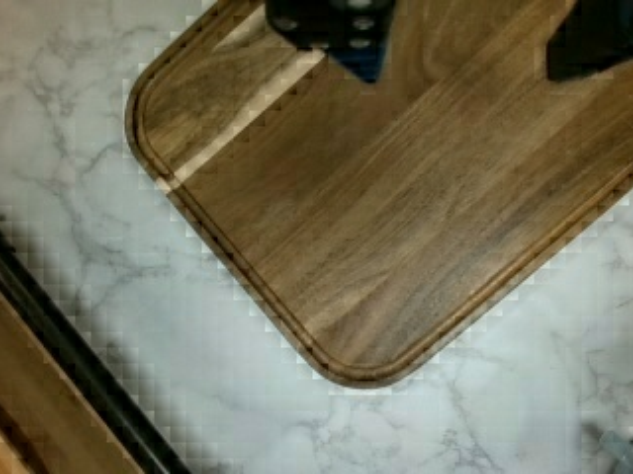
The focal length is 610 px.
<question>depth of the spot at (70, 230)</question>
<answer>0.503 metres</answer>
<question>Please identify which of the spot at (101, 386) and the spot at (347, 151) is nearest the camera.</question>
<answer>The spot at (101, 386)</answer>
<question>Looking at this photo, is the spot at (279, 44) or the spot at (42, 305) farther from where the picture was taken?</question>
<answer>The spot at (279, 44)</answer>
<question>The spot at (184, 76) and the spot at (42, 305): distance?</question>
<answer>0.203 metres</answer>
